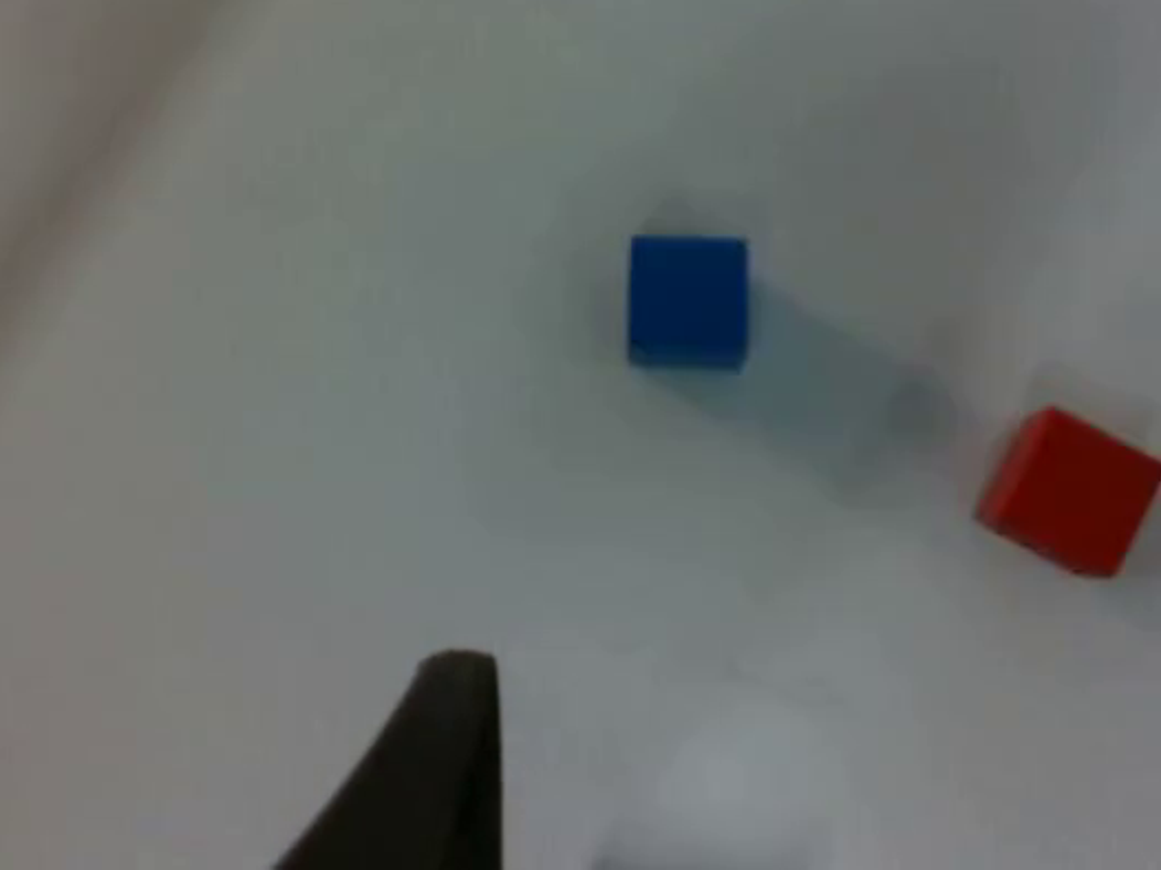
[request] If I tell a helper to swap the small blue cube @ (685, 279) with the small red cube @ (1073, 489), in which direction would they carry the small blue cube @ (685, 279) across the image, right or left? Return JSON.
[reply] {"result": "right"}
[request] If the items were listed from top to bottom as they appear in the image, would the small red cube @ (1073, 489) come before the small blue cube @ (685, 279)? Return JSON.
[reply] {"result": "no"}
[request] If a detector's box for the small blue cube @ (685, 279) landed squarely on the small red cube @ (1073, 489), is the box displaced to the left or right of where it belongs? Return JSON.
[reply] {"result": "right"}
